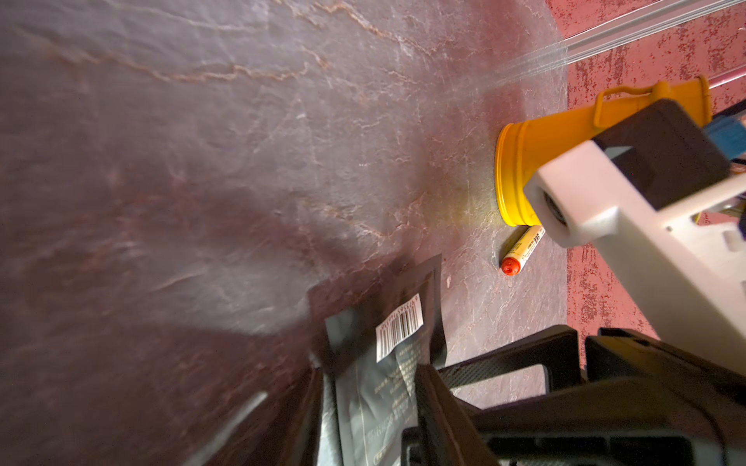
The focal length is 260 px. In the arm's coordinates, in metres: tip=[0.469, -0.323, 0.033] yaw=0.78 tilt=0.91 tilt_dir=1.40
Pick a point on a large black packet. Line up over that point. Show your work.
Large black packet: pixel (377, 405)
Where the gripper would land: (341, 364)
Gap right in the image ≈ 0.022 m
Gap up in the image ≈ -0.026 m
Image right, in the arm's axes = (cos(yaw), sin(yaw)) = (cos(0.78), sin(0.78)) = (0.711, 0.703)
Image up, in the arm's axes = (-sin(yaw), cos(yaw)) = (-0.703, 0.711)
Move = gap right × image right + gap up × image up = 0.022 × (0.711, 0.703) + (-0.026) × (-0.703, 0.711) = (0.034, -0.003) m
Target = tip + move = (0.469, -0.323) + (0.034, -0.003) = (0.503, -0.326) m
Distance to move = √(0.034² + (-0.003)²) = 0.034 m
Lined up before moving (within 0.02 m)? 0.034 ≥ 0.02, so no
